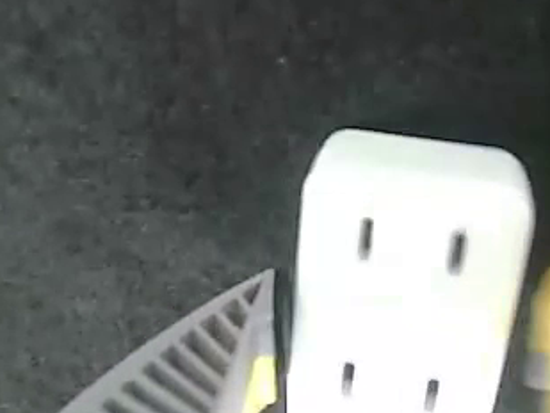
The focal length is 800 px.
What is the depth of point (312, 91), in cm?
14.4
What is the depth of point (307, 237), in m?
0.121
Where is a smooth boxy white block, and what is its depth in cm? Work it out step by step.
Pixel: (413, 226)
Endpoints: (293, 303), (510, 332)
Size in pixels = sqrt((510 - 293)^2 + (332 - 303)^2) = 219 px
Physical size: about 3.4 cm
Depth = focal length * physical size / size in pixels = 800 * 3.4 / 219 = 12.4 cm
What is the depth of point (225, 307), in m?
0.121
